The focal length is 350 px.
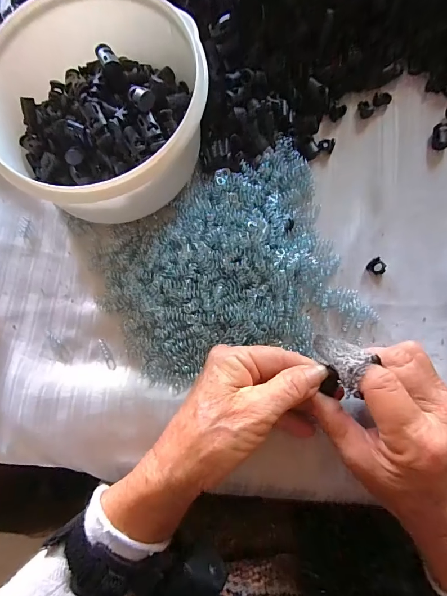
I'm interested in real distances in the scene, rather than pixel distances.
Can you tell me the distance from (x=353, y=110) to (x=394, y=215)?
0.339ft

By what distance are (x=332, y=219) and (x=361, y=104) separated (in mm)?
109

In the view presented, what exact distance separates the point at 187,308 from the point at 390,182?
207mm

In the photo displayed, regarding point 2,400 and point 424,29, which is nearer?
point 2,400

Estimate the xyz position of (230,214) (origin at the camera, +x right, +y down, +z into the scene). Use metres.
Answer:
(0.005, -0.066, 0.281)

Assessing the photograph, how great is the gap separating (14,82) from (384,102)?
1.018ft

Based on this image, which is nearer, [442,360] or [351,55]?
[442,360]

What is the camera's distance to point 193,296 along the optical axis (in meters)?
0.269

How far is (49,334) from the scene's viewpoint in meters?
0.281

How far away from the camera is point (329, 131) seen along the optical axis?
32.3 cm

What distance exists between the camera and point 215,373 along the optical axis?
0.211 meters

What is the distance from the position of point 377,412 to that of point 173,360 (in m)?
0.144

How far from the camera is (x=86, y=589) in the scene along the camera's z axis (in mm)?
187

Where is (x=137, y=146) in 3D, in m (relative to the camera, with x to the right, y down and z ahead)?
(-0.060, -0.104, 0.243)

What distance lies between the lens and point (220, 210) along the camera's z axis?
0.283 metres

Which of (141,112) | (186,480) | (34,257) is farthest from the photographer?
(34,257)

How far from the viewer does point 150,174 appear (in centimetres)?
23.0

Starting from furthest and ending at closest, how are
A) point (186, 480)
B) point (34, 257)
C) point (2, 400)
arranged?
point (34, 257), point (2, 400), point (186, 480)

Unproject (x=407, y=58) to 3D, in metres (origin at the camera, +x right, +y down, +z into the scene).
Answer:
(0.160, -0.209, 0.328)

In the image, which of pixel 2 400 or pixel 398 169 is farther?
pixel 398 169

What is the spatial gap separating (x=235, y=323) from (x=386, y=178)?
0.185 metres

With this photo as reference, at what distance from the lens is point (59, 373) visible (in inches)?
10.58

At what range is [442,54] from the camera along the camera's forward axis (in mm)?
325
